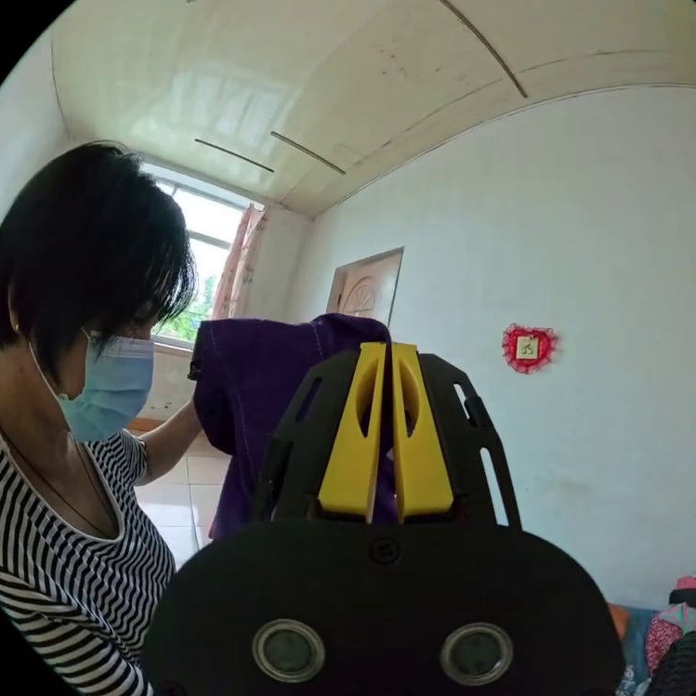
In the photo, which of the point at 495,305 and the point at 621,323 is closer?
the point at 621,323

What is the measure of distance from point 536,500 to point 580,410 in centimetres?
45.9

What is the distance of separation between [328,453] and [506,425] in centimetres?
128.4

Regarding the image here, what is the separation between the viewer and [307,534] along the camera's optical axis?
0.05m

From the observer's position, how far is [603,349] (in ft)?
2.39

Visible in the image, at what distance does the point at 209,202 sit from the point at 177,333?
1820mm

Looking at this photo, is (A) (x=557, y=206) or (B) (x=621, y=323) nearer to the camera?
(B) (x=621, y=323)

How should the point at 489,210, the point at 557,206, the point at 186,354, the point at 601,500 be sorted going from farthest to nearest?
the point at 186,354 > the point at 489,210 > the point at 557,206 > the point at 601,500

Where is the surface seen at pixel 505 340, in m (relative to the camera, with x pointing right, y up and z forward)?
(0.773, 0.039, 1.127)

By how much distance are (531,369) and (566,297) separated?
37.4cm

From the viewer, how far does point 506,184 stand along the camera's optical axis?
3.845ft

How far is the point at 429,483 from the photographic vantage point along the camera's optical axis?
0.06 metres

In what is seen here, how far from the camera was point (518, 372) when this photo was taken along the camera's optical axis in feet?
3.44

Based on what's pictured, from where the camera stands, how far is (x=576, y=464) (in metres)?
0.74

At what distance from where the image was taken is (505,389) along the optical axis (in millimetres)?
1090

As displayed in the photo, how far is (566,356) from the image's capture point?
2.841ft

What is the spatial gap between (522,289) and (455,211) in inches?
29.84

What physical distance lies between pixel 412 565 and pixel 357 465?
3.2 centimetres

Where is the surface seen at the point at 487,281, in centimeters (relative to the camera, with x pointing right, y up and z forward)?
(74.7, 37.0, 125.2)

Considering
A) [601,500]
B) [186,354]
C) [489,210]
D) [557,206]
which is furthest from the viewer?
[186,354]

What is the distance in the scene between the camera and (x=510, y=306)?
112.6 cm

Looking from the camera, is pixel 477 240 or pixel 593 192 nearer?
pixel 593 192

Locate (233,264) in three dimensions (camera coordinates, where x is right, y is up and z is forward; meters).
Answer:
(-1.468, 1.041, 3.082)
